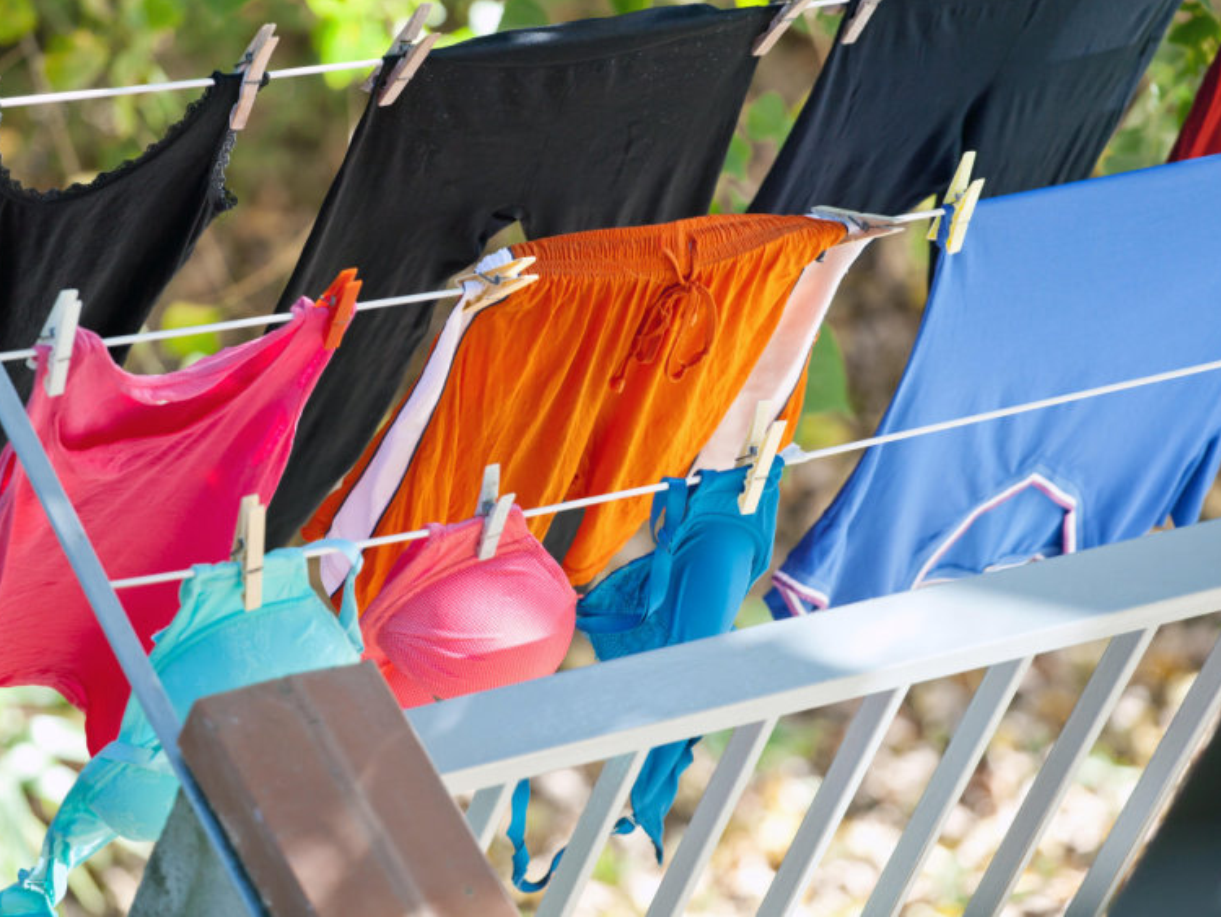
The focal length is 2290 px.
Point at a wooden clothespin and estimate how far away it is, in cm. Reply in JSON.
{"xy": [251, 548], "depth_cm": 141.1}
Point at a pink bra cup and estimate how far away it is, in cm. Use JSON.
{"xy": [469, 614], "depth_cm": 156.6}
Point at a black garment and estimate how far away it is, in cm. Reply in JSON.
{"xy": [503, 171], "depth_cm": 162.0}
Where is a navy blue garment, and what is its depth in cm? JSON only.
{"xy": [987, 74], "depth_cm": 172.1}
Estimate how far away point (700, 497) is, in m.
1.613
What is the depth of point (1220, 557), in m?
1.281
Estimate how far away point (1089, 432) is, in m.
1.818
